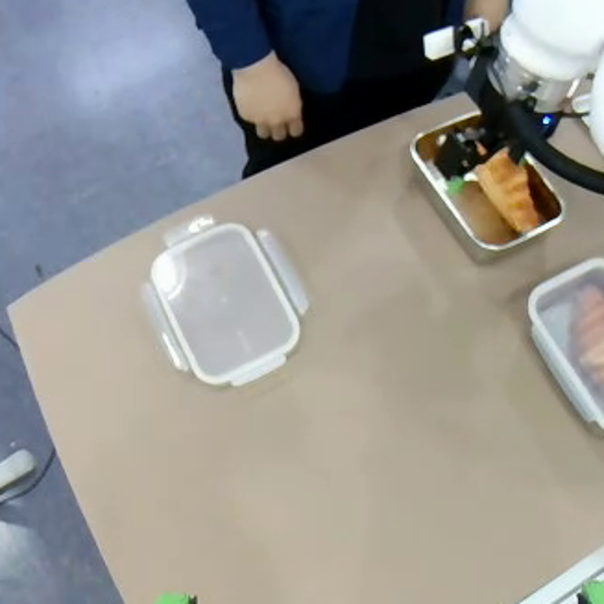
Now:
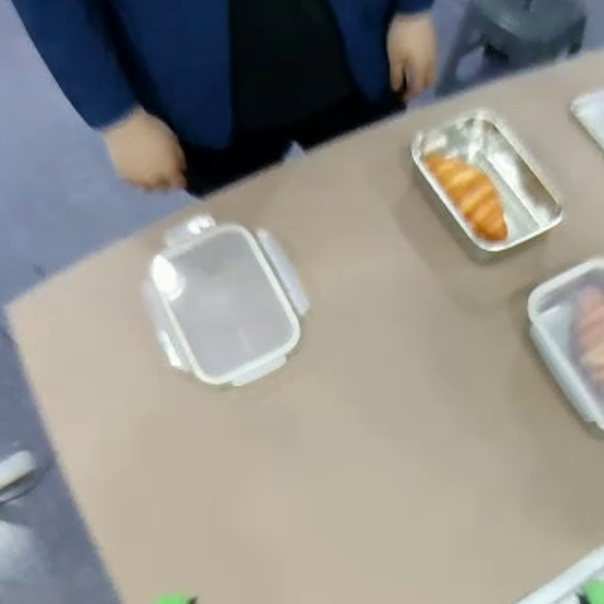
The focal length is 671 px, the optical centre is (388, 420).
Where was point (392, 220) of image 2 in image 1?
[392, 220]
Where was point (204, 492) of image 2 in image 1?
[203, 492]
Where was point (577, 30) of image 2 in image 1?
hidden
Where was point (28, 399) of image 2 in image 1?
[28, 399]
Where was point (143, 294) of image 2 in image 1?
[142, 294]
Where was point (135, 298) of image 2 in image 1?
[135, 297]
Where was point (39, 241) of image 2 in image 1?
[40, 240]
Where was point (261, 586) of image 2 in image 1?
[260, 586]
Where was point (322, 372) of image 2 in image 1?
[321, 371]
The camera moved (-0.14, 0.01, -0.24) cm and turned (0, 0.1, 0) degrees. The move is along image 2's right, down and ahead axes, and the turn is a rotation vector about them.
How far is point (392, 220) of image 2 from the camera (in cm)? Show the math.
Same point in image 1: (392, 220)
Lens distortion: too large to triangulate
Depth by eye ~ 79.4 cm
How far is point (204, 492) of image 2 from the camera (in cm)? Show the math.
Same point in image 1: (203, 492)
Lens distortion: too large to triangulate
Depth by eye ~ 69.5 cm
